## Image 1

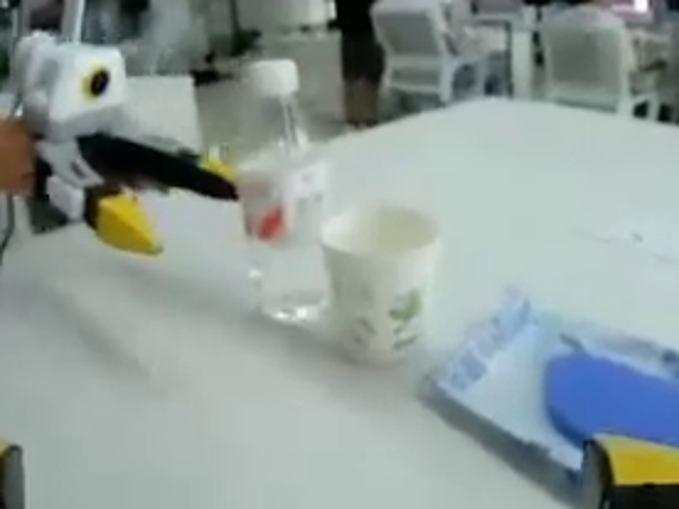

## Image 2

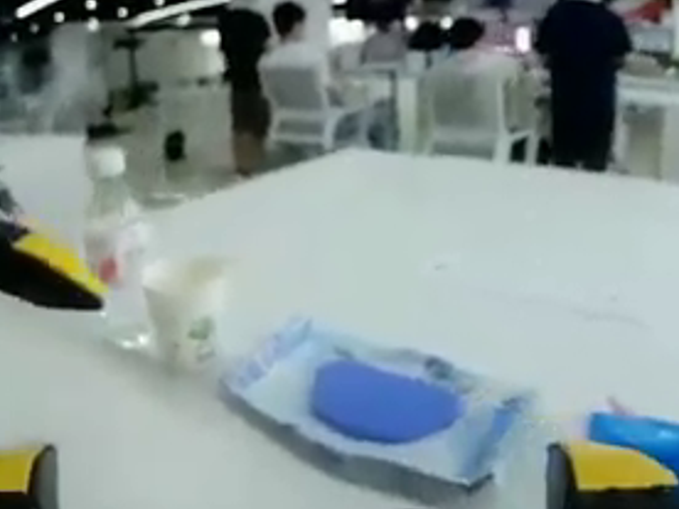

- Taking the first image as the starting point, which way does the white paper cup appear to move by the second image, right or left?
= left
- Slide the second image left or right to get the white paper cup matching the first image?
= right
